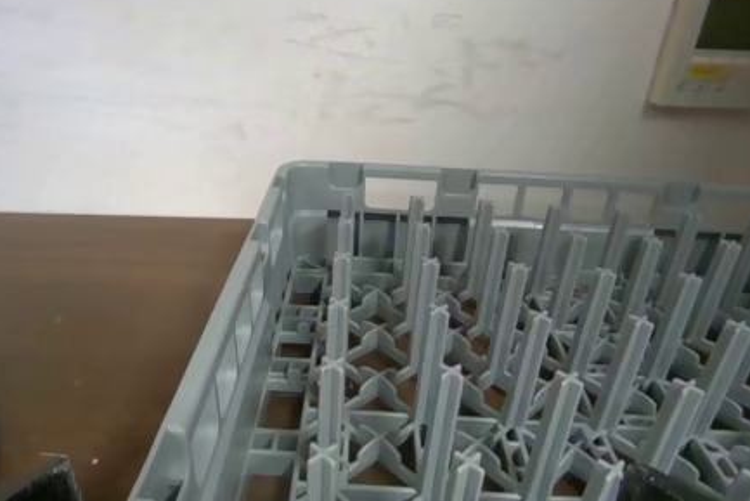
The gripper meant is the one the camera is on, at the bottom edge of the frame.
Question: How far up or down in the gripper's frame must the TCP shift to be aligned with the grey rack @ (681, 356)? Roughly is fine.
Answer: 5 in down

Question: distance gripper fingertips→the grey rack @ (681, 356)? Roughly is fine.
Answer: 15 in

